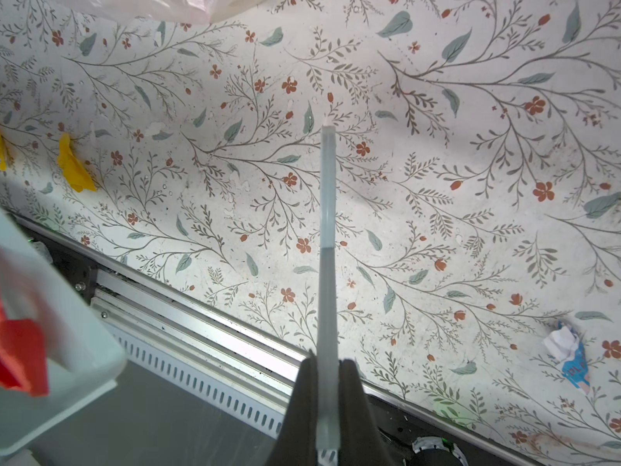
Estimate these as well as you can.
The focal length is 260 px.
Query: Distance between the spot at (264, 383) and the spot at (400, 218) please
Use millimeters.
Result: They're about 271 millimeters apart.
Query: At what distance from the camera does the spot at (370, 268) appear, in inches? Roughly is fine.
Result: It's 12 inches away.
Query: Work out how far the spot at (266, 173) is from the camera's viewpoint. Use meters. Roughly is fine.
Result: About 0.31 meters.
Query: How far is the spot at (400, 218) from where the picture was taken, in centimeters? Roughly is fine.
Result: 28 centimeters, roughly.
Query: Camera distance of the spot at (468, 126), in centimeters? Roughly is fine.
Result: Maybe 24 centimeters.
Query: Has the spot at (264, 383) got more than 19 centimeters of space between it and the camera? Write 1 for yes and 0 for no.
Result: 1
